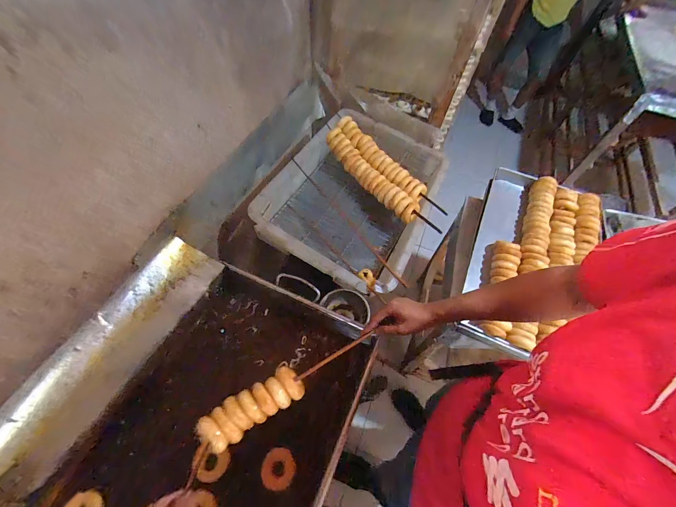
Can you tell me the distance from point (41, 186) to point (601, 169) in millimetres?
2482

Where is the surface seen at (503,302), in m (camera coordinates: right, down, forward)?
(0.309, 0.090, 0.543)

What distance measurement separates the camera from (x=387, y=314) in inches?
24.84

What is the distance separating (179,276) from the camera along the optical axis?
73.7 cm

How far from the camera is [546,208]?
0.990 m

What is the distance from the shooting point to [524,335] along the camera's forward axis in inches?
30.61

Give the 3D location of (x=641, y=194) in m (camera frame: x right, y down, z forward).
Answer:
(1.782, -0.349, 1.704)

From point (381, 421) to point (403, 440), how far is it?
11.7 centimetres

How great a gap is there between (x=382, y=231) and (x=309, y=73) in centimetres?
69.9

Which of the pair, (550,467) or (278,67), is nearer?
(550,467)

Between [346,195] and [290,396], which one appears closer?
[290,396]

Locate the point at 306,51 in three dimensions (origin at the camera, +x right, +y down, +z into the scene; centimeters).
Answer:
(-11.3, -72.3, 104.0)

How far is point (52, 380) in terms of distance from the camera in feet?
1.864

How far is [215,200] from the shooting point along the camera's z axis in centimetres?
84.4

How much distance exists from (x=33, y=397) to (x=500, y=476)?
30.72 inches

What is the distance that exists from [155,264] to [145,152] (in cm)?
27.1

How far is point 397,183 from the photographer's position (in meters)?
0.955

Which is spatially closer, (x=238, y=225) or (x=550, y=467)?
(x=550, y=467)

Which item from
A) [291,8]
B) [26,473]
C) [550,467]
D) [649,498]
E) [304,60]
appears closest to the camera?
[649,498]

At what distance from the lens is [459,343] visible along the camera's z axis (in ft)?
3.029

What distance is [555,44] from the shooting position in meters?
1.802

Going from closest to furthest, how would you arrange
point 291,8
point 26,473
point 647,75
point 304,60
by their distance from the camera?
1. point 26,473
2. point 291,8
3. point 304,60
4. point 647,75

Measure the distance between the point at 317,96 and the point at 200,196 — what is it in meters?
0.698
